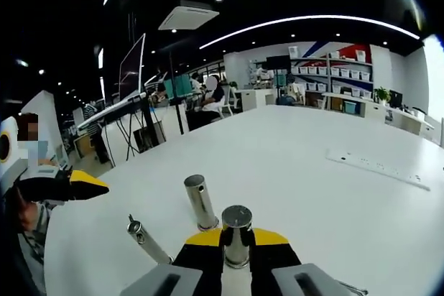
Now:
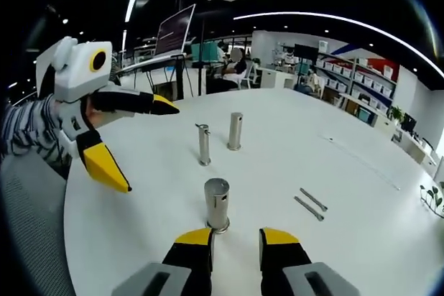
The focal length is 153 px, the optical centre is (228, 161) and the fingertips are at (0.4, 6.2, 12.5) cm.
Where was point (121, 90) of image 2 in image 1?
[40, 173]
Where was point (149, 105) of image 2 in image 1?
[70, 188]
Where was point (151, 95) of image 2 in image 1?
[68, 174]
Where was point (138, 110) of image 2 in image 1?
[62, 197]
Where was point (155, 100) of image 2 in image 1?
[72, 182]
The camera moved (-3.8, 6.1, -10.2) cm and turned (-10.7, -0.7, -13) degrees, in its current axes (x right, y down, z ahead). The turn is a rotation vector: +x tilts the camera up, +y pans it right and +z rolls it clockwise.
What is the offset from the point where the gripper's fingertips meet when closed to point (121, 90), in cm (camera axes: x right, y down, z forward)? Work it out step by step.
Same point in image 1: (40, 173)
Lens distortion: too large to triangulate
Depth ≈ 15.0 cm
Right of the camera ≈ -14.4 cm
Down from the camera ≈ -9.7 cm
Offset = (right, down, depth) - fingertips = (-14.4, -9.7, 15.0) - (0.4, 6.2, 12.5) = (-14.8, -15.9, 2.5) cm
Would the fingertips close on that exact spot? no
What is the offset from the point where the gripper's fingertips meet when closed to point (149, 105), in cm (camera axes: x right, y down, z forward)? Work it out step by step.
Same point in image 1: (70, 188)
Lens distortion: too large to triangulate
Depth ≈ 18.2 cm
Right of the camera ≈ -11.1 cm
Down from the camera ≈ -7.9 cm
Offset = (right, down, depth) - fingertips = (-11.1, -7.9, 18.2) - (0.4, 6.2, 12.5) = (-11.5, -14.1, 5.7) cm
Would the fingertips close on that exact spot? no
